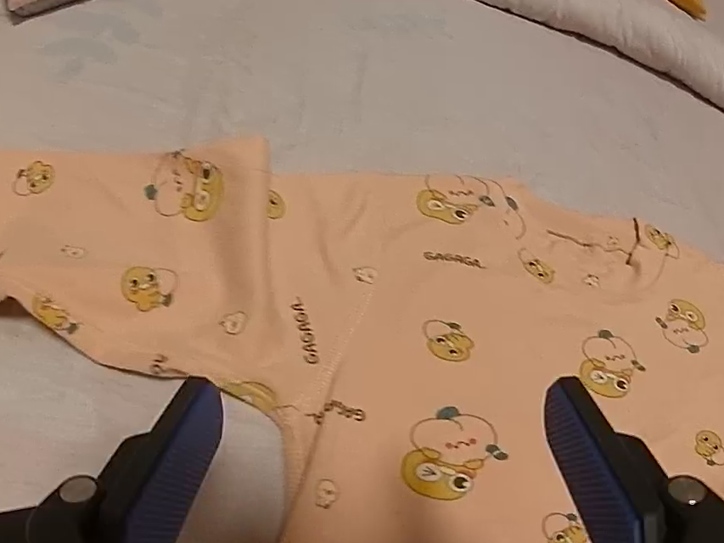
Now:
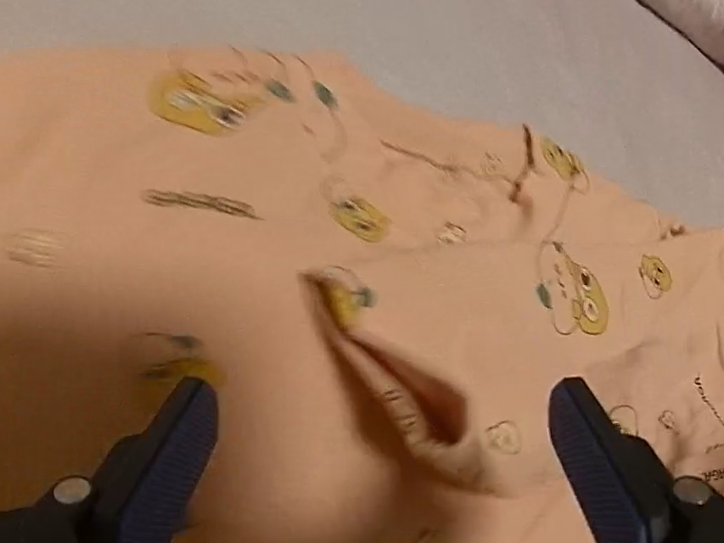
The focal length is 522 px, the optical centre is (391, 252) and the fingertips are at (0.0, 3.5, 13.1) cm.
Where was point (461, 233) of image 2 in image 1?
[596, 280]
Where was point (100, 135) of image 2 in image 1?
[392, 221]
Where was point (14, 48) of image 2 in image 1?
[324, 169]
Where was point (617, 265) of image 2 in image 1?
[700, 302]
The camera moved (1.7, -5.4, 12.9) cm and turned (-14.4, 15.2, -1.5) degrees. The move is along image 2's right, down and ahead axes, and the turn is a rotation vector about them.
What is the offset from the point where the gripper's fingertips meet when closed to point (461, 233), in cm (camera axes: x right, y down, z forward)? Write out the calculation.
In image 1: (596, 280)
Lens distortion: small
Corrected for the turn = (596, 280) rotated by (14.4, -15.2, 1.5) degrees = (450, 153)
Parallax in y = 153 − 233 = -80 px
Pixels from centre = 153 − 252 = -99 px
Depth = (focal length × move down − pixels from centre × move ahead) / parallax = (522 × (-5.4) − (-99) × 12.9) / (-80) = (-2818.8 − (-1277.1)) / (-80) = -1541.7 / (-80) = 19.3 cm
Right of the camera = (x − centre x) × depth / focal length = (461 − 391) × 19.3 / 522 = 2.6 cm
Down from the camera = (y − centre y) × depth / focal length = (233 − 252) × 19.3 / 522 = -0.7 cm
Offset = (right, down, depth) − fingertips = (2.6, -0.7, 19.3) − (0.0, 3.5, 13.1) = (2.6, -4.2, 6.2) cm
Would the fingertips close on that exact spot? no
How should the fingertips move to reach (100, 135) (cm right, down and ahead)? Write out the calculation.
In image 1: (392, 221)
Lens distortion: too large to triangulate
Depth by eye ≈ 14.4 cm
Right of the camera ≈ -9.2 cm
Down from the camera ≈ -3.7 cm
Offset = (right, down, depth) − fingertips = (-9.2, -3.7, 14.4) − (0.0, 3.5, 13.1) = (-9.2, -7.2, 1.3) cm
Would the fingertips close on that exact spot? no
